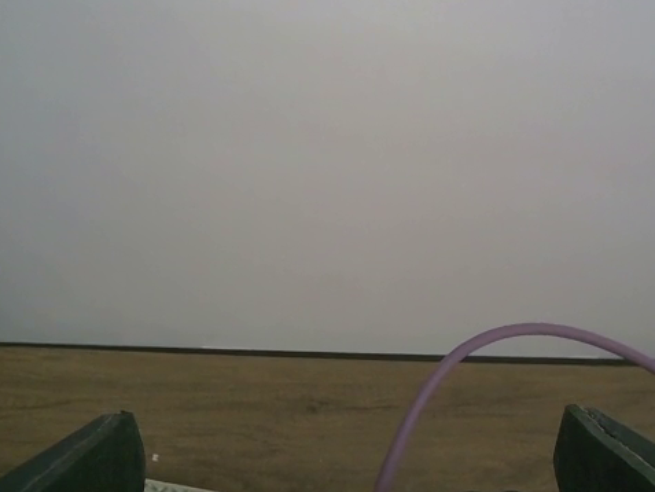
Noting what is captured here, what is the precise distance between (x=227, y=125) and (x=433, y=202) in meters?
0.26

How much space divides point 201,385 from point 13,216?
0.940 feet

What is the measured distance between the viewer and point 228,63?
0.56 m

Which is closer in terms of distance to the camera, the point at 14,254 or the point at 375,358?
the point at 14,254

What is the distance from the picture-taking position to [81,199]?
2.019 feet

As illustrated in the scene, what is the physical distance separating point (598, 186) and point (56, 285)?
2.261 ft

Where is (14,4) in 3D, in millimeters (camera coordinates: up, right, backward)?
(230, -299, -521)

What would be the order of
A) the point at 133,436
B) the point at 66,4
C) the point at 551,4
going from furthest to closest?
1. the point at 551,4
2. the point at 66,4
3. the point at 133,436

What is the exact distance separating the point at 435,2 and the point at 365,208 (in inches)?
9.52

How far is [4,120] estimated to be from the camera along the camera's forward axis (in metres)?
0.57

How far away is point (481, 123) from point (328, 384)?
36.4cm

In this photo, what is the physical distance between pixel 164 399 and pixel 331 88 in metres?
0.39

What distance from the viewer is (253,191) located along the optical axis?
63.3 centimetres

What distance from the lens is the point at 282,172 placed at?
0.63 meters

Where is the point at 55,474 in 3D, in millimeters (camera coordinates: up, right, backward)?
(-29, -35, -70)

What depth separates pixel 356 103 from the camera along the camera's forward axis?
0.60 meters

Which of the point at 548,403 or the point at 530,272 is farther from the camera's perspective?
the point at 530,272

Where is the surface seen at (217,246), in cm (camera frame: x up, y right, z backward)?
(-0.1, -13.3, -66.1)

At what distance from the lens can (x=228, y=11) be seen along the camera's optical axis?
0.54 metres

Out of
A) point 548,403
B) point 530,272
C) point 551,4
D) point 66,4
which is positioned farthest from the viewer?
point 530,272

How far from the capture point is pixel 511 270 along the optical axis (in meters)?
0.72

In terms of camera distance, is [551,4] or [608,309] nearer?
[551,4]

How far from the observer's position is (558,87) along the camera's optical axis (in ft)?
2.01
